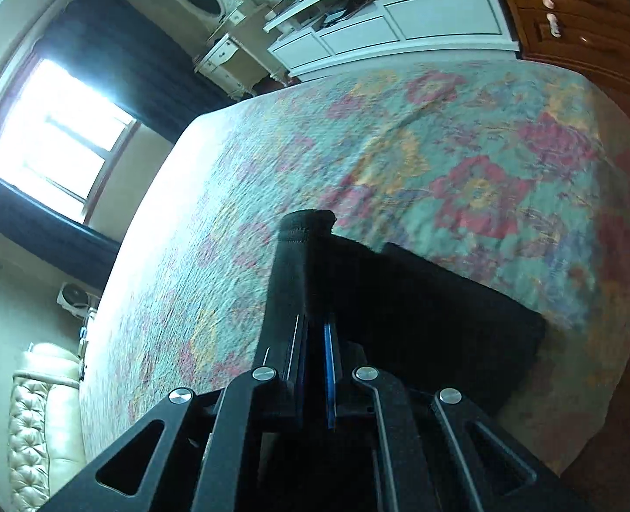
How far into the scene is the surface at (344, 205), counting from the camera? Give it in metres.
0.248

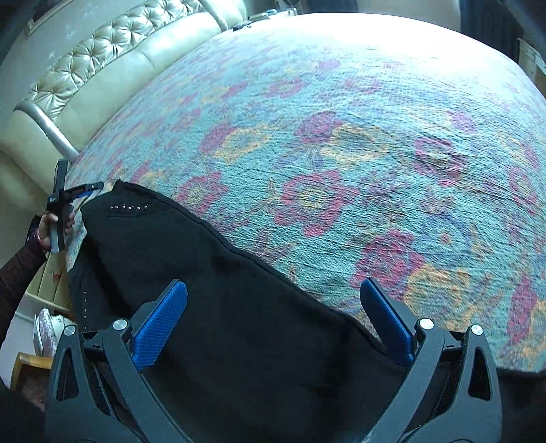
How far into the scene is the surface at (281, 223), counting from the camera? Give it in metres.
0.197

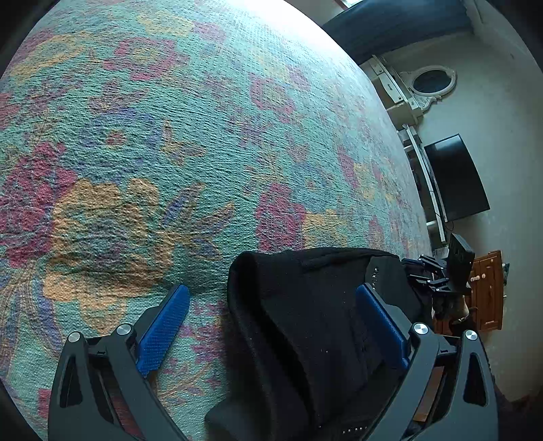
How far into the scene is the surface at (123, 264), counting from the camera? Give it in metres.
0.076

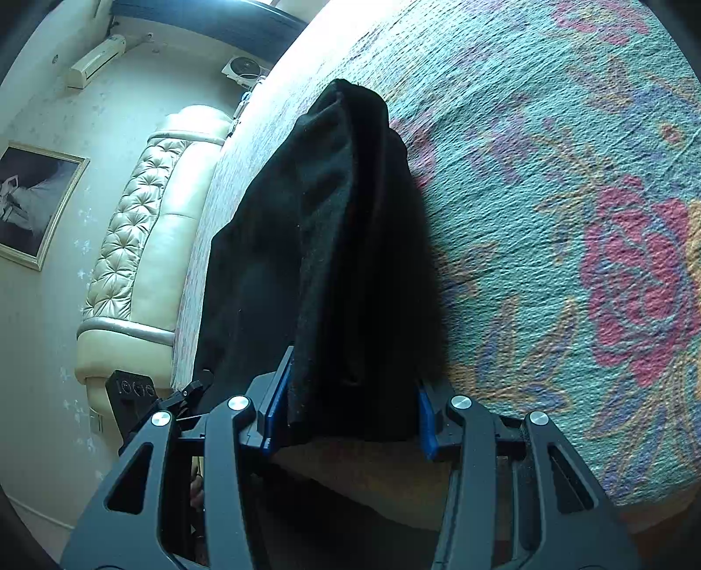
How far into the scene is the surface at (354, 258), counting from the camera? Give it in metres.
0.099

